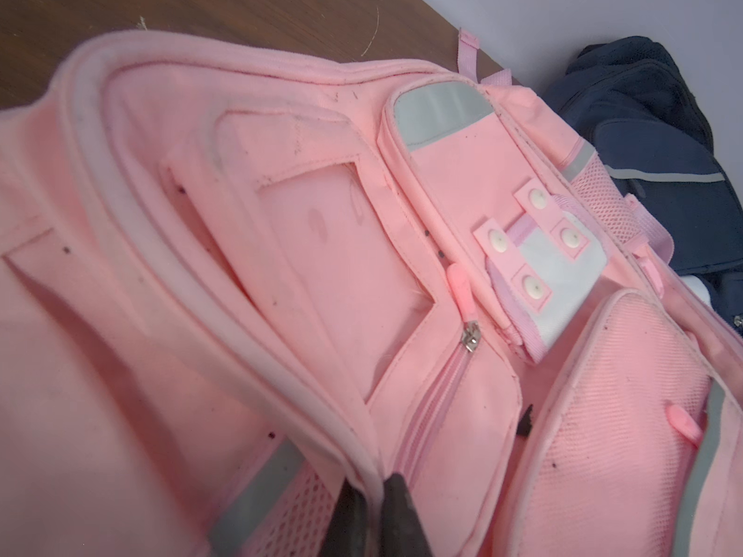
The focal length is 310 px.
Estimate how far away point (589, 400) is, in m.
0.161
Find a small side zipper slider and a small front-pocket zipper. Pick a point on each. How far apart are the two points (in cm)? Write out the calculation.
Small side zipper slider: at (458, 279), depth ≈ 17.2 cm
Small front-pocket zipper: at (458, 361), depth ≈ 15.6 cm
Offset in the image plane ≈ 3.8 cm
Depth offset = 17.2 - 15.6 = 1.6 cm
Total distance = sqrt(offset in the image plane^2 + depth offset^2) = sqrt(3.8^2 + 1.6^2) = 4.1 cm
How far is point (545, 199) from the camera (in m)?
0.222
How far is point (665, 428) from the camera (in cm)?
17.5
